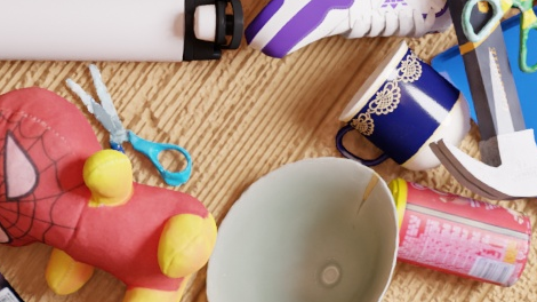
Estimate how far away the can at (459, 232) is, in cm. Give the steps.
Edge pixels: (398, 219), (528, 255)
Real size ~ 11.3 cm
Size in pixels = sqrt((528 - 398)**2 + (255 - 219)**2) = 135 px
Focal length ~ 1050 px
Distance from the camera = focal length * real size / size in pixels = 1050 * 11.3 / 135 = 87.9 cm
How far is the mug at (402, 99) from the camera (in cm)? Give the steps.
Edge pixels: (428, 64), (346, 157)
Real size ~ 10.5 cm
Size in pixels = sqrt((428 - 346)**2 + (157 - 64)**2) = 124 px
Distance from the camera = focal length * real size / size in pixels = 1050 * 10.5 / 124 = 88.9 cm
